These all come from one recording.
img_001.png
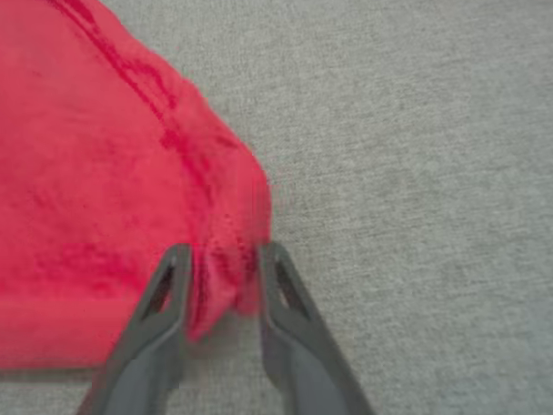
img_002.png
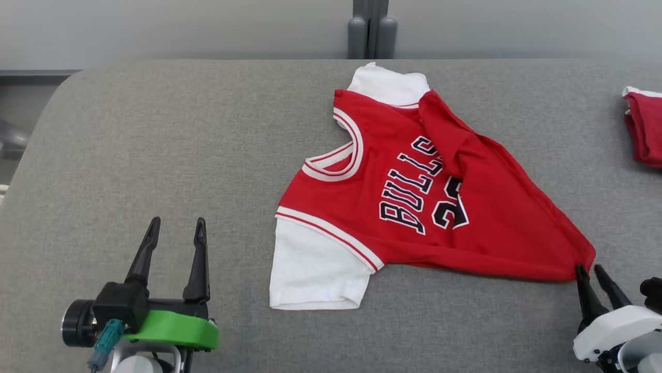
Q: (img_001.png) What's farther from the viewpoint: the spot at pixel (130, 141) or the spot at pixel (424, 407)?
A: The spot at pixel (130, 141).
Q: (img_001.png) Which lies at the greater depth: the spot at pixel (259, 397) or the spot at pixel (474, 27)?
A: The spot at pixel (474, 27).
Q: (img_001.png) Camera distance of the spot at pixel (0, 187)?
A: 12.8 centimeters.
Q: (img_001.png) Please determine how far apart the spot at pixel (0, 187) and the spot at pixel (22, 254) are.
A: 2.4 centimeters.
